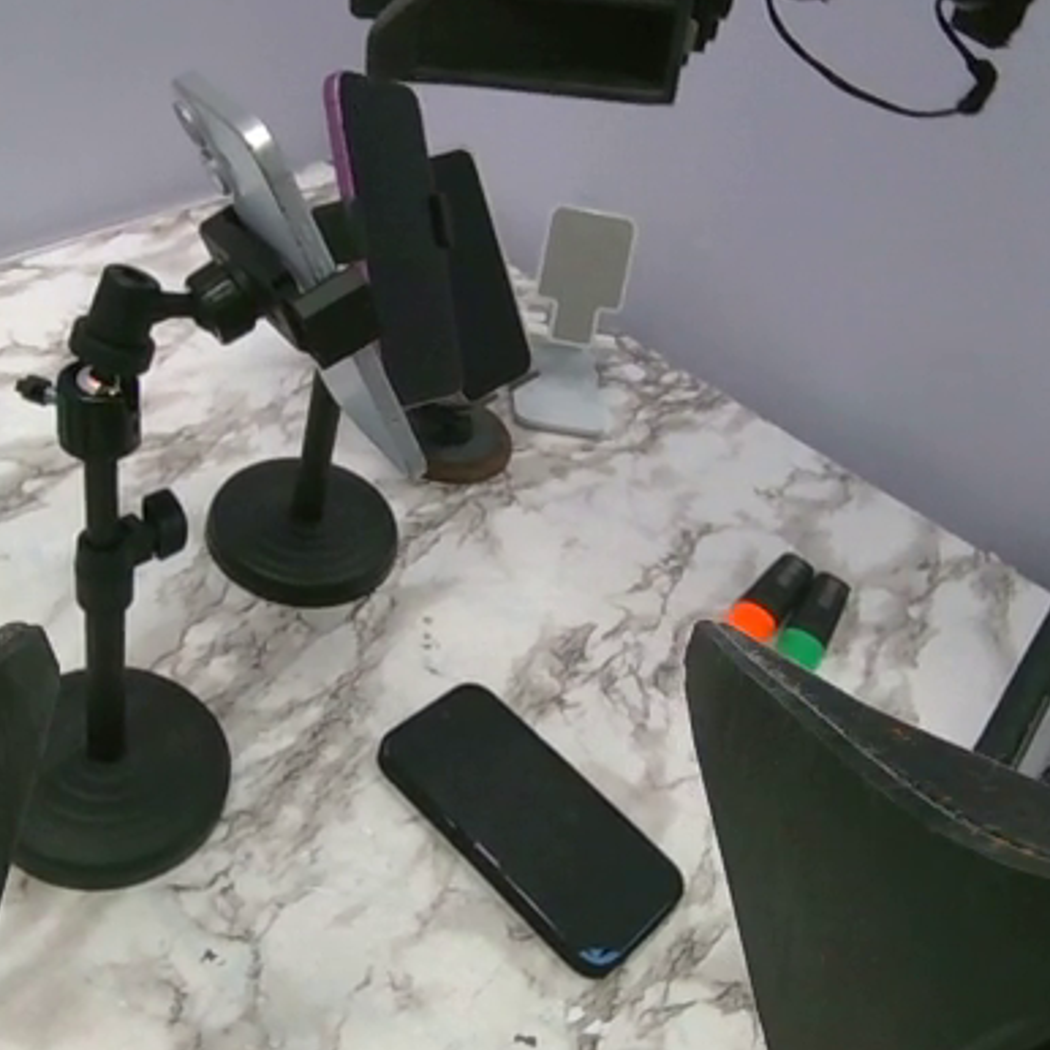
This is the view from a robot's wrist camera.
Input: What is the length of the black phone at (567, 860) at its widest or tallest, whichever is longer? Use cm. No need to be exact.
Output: ~15 cm
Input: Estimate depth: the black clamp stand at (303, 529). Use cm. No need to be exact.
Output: ~61 cm
